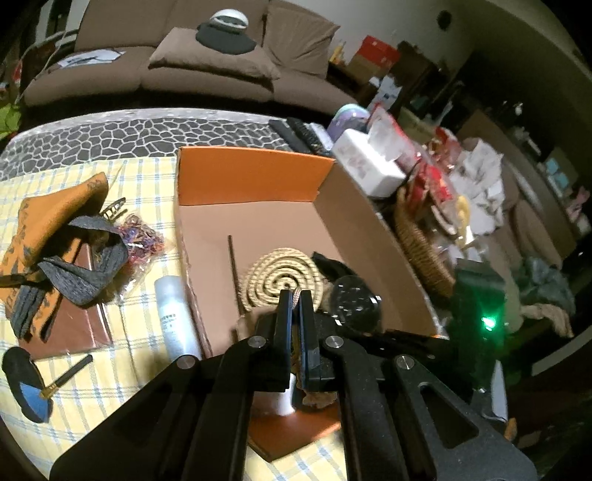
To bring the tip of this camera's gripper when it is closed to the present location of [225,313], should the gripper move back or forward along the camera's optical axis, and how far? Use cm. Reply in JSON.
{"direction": "forward", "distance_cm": 9.7}

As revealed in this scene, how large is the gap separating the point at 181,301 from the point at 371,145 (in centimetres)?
49.6

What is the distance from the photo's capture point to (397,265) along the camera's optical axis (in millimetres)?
280

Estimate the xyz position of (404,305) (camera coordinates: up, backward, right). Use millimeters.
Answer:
(-89, -270, 147)

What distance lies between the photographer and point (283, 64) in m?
1.16

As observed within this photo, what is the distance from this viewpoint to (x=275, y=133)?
1.705 ft

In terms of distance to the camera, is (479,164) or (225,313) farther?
(479,164)

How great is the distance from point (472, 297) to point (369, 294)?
184 millimetres

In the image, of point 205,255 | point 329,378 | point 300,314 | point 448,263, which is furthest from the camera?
point 448,263

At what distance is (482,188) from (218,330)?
1.55 meters

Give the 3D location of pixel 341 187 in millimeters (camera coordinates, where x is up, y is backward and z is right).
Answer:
(80, -344, 73)

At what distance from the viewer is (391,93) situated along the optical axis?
158.9cm

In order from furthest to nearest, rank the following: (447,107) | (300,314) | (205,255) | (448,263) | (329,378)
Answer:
(447,107)
(448,263)
(205,255)
(300,314)
(329,378)

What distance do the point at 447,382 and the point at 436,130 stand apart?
2.261ft

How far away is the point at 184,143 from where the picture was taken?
36.3 cm

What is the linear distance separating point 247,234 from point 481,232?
1.30m

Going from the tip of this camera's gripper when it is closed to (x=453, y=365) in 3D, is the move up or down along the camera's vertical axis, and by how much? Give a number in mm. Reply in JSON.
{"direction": "down", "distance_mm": 30}

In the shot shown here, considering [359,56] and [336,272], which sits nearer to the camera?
[336,272]

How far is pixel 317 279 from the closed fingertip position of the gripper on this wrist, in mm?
124

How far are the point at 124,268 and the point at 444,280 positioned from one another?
1.639 feet

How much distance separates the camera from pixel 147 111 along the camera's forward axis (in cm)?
37.3

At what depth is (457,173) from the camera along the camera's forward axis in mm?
1052

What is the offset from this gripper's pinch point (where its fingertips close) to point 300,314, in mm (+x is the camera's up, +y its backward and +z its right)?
(-3, 21, 4)

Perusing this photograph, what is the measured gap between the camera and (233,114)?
49.8 centimetres

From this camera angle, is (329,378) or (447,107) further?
(447,107)

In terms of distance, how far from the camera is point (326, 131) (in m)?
0.64

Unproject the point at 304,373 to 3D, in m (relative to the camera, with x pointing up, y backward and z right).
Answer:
(-0.049, -0.073, 0.004)
